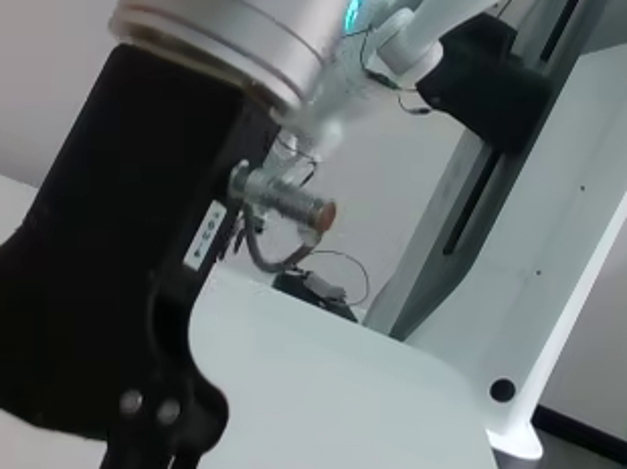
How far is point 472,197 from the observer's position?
2059mm

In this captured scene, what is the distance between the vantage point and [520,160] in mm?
1985

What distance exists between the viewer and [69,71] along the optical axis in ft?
2.447

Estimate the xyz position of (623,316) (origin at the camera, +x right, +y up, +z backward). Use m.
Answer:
(0.747, -0.198, -2.949)

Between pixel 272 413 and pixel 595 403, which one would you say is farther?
pixel 595 403

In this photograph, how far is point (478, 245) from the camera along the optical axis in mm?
2029

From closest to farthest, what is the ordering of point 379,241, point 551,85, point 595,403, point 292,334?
point 292,334 < point 551,85 < point 379,241 < point 595,403

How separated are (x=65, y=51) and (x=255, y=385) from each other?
259mm

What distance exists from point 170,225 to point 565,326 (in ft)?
5.987

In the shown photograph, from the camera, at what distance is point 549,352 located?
6.825 feet

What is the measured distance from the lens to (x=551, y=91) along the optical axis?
1956 mm

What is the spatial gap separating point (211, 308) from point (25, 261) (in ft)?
1.166

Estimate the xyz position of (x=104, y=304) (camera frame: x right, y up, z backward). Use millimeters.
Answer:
(-52, -17, -312)

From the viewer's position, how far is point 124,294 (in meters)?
0.312

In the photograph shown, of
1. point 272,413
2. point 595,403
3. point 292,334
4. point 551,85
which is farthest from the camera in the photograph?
point 595,403

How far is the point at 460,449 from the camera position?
2.112 ft

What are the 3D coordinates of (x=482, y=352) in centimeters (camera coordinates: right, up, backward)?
(28.4, -20.0, -207.0)

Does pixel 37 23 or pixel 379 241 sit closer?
pixel 37 23

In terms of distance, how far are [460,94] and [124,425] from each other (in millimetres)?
1683

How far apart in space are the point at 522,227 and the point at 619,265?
0.985 meters

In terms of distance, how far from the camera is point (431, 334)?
2.057 meters

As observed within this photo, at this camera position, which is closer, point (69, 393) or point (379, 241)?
point (69, 393)

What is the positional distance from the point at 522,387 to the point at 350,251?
56.4 centimetres
